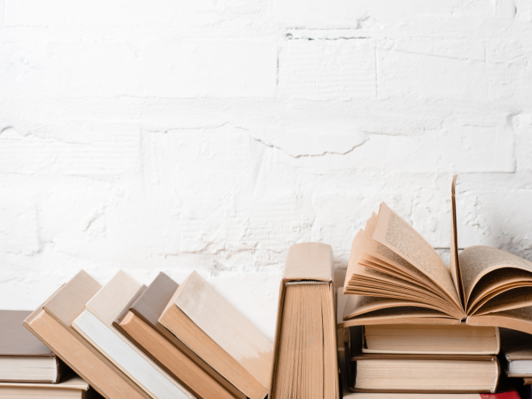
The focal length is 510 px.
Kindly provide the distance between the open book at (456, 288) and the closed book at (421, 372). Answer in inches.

3.8

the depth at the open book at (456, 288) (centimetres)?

49.1

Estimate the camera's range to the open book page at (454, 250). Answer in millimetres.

493

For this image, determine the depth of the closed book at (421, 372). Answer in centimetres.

51.6

